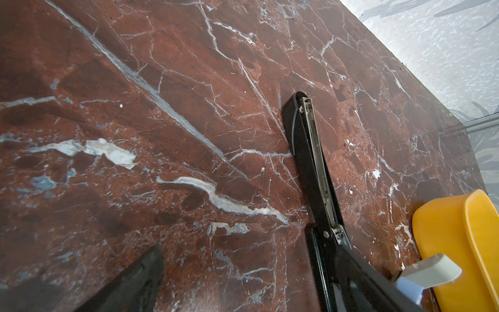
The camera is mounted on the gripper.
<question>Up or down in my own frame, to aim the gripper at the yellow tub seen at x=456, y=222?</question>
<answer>Move the gripper down.</answer>
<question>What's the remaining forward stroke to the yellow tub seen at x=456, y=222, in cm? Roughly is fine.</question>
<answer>10 centimetres.</answer>
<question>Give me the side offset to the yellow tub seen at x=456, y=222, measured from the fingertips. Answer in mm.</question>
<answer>It's 277 millimetres right.</answer>
